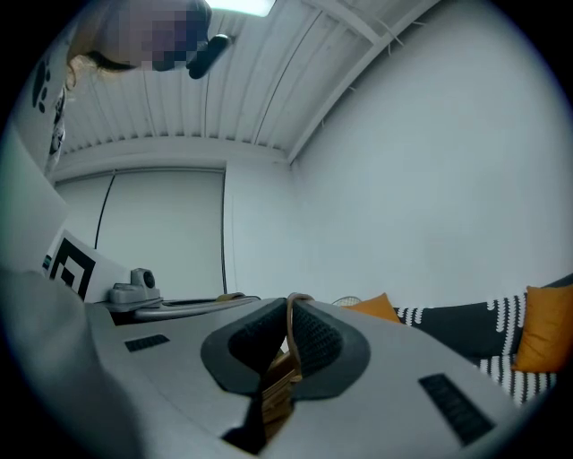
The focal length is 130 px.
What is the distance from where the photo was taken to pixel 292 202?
2088 millimetres

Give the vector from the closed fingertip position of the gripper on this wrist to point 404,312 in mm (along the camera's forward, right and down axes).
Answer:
(632, 883, 569)

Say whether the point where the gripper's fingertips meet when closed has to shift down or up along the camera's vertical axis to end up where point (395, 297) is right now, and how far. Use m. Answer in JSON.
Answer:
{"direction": "down", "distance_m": 0.497}

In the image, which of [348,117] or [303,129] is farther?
[303,129]

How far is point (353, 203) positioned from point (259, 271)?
4.284 feet

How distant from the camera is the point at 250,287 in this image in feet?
4.785

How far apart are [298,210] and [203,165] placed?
1.642 m

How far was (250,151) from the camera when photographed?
196.2cm

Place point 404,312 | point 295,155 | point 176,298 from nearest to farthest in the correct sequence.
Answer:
point 404,312 < point 176,298 < point 295,155

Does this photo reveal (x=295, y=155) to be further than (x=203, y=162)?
Yes

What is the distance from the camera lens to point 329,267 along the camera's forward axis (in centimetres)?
156.5

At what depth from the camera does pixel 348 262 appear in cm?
133.2

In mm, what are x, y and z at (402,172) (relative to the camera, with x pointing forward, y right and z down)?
(867, 937, -469)

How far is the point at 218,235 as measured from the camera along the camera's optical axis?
1708 mm

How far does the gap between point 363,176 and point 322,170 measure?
652mm

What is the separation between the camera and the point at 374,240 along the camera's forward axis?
1105 millimetres

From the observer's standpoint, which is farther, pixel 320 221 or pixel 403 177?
pixel 320 221

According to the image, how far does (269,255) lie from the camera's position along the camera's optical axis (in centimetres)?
167.0

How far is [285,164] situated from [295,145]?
39.8cm

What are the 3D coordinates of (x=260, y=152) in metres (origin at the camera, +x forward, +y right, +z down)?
(2.040, -0.459, -1.270)

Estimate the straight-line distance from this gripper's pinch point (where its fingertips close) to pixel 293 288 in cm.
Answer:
171.8

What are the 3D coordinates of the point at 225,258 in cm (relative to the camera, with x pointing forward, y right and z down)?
(143.8, -71.0, 32.6)

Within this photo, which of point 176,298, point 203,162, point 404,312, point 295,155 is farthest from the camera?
point 295,155

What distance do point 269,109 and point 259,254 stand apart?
1.951 metres

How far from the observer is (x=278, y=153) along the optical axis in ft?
7.233

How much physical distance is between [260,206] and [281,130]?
50.36 inches

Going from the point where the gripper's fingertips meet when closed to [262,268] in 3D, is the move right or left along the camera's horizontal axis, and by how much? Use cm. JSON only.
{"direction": "left", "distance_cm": 29.7}
